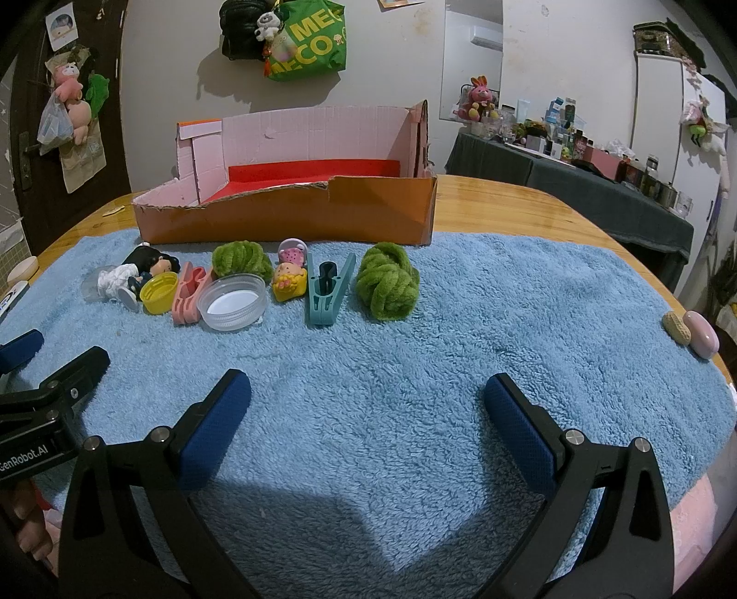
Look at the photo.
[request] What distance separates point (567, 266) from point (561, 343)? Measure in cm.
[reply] 9.8 centimetres.
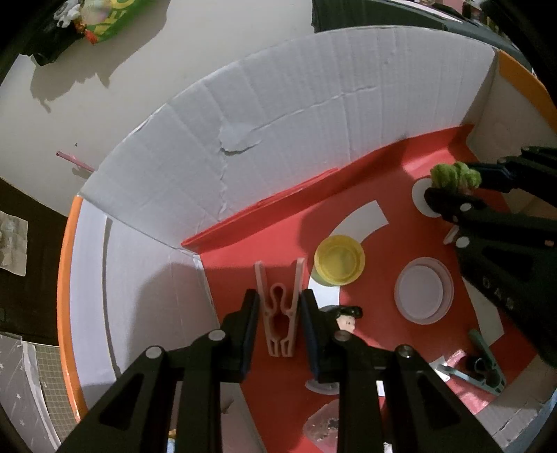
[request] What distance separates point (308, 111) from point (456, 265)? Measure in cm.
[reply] 13.4 centimetres.
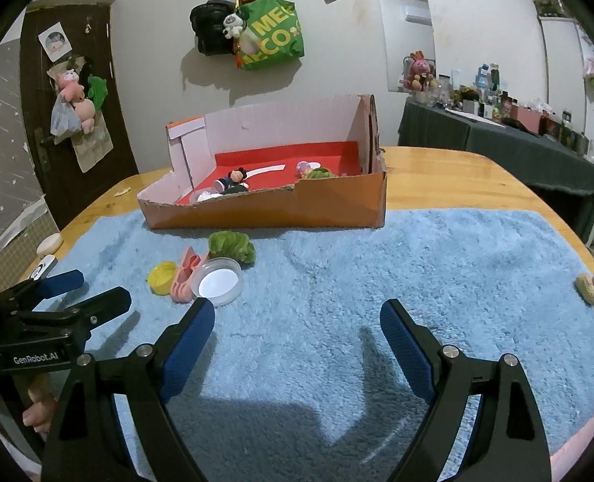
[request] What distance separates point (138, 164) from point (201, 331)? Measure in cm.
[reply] 184.9 centimetres.
